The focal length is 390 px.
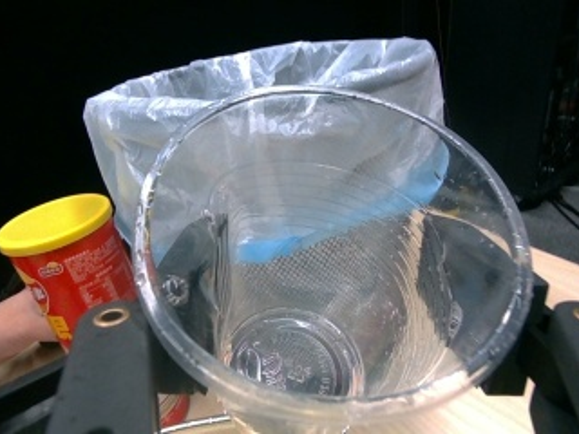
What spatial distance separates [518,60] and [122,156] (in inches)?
62.74

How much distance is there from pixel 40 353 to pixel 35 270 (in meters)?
0.260

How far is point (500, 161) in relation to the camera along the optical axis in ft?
5.430

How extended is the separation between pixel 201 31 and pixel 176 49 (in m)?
0.102

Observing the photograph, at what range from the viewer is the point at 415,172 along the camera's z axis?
12.6 centimetres

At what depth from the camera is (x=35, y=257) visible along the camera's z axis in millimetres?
235

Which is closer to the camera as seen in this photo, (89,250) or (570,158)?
(89,250)

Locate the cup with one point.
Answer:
[333, 263]

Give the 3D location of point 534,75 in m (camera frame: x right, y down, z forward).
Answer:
(0.901, -0.522, 1.430)

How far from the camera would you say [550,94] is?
4.864 feet

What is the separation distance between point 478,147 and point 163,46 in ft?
4.244

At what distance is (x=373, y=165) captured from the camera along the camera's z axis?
0.445 ft

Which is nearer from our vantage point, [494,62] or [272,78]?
[272,78]

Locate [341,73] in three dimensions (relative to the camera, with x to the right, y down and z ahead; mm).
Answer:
(46, -129, 351)

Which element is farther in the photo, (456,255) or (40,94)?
(40,94)

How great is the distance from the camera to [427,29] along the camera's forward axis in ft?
4.801

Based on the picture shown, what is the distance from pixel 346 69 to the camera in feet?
1.137

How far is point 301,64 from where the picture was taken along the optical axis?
382mm
